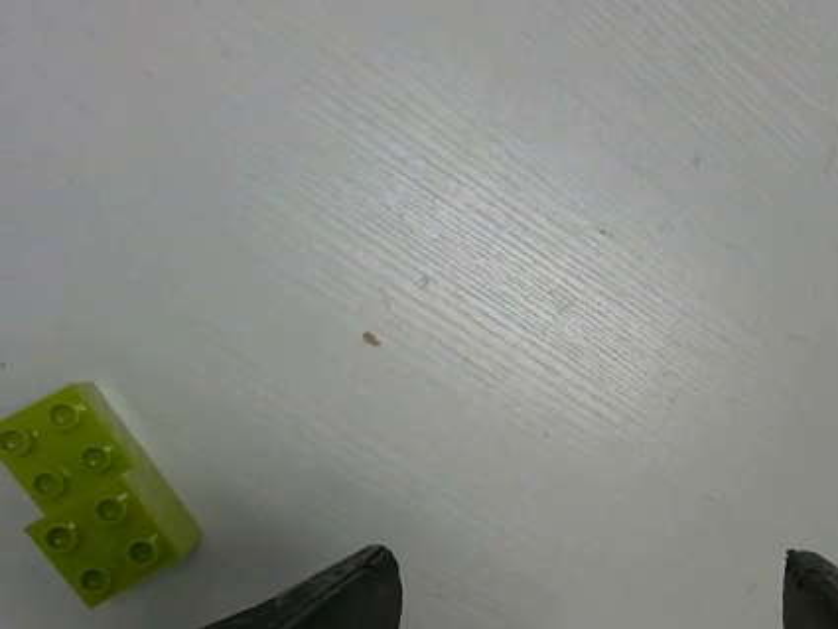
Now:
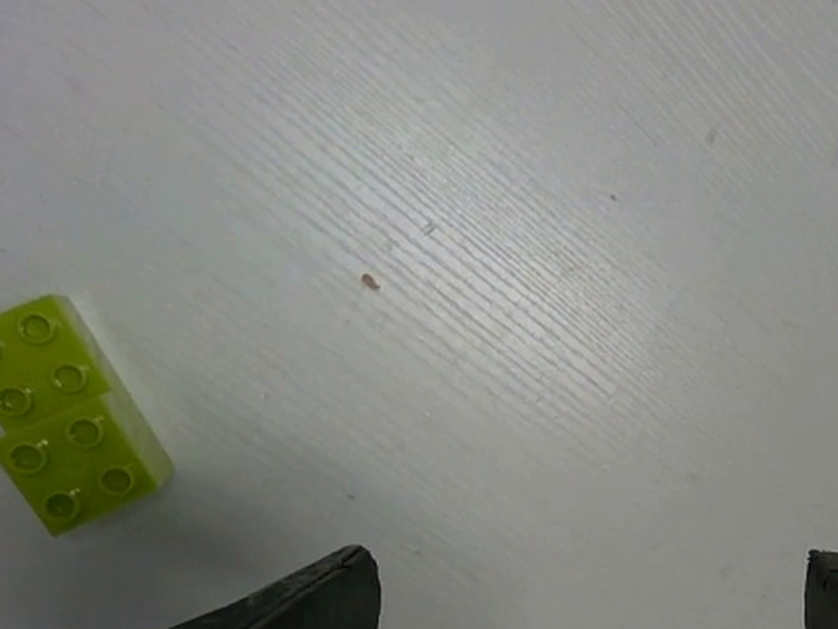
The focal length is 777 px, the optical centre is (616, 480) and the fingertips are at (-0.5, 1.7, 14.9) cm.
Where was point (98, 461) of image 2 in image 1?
[124, 536]
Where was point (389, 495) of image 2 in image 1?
[407, 541]
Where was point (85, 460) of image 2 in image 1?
[112, 536]
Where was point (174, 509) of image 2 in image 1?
[202, 572]
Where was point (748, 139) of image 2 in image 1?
[734, 158]
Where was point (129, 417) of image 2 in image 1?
[152, 489]
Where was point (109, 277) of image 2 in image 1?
[128, 359]
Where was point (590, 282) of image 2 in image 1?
[587, 317]
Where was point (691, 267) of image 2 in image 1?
[688, 291]
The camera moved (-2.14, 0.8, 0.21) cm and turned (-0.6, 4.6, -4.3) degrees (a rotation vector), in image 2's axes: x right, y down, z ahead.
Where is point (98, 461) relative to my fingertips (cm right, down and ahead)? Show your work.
In image 1: (124, 536)
Lens distortion: small
Without the rotation = (124, 536) rotated by (0.6, -4.6, 4.3) degrees = (29, 489)
Disparity in x = 29 - 98 = -69 px
Pixels from centre = 29 - 616 = -587 px
Depth = (focal length * move right - pixels from centre * move ahead) / disparity = (777 * (-2.14) - (-587) * 0.21) / (-69) = (-1662.78 - (-123.27)) / (-69) = -1539.51 / (-69) = 22.3 cm
Right of the camera ≈ -15.1 cm
Down from the camera ≈ -0.5 cm
Offset = (right, down, depth) - fingertips = (-15.1, -0.5, 22.3) - (-0.5, 1.7, 14.9) = (-14.6, -2.2, 7.4) cm
Between the fingers? no
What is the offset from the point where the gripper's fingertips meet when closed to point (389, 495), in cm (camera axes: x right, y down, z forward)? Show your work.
In image 1: (407, 541)
Lens distortion: small
Without the rotation = (407, 541) rotated by (0.6, -4.6, 4.3) degrees = (335, 516)
Disparity in x = 335 - 389 = -54 px
Pixels from centre = 335 - 616 = -281 px
Depth = (focal length * move right - pixels from centre * move ahead) / disparity = (777 * (-2.14) - (-281) * 0.21) / (-54) = (-1662.78 - (-59.01)) / (-54) = -1603.77 / (-54) = 29.7 cm
Right of the camera = (x - centre x) * depth / focal length = (389 - 616) * 29.7 / 777 = -8.7 cm
Down from the camera = (y - centre y) * depth / focal length = (495 - 480) * 29.7 / 777 = 0.6 cm
Offset = (right, down, depth) - fingertips = (-8.7, 0.6, 29.7) - (-0.5, 1.7, 14.9) = (-8.2, -1.1, 14.8) cm
Between the fingers? no
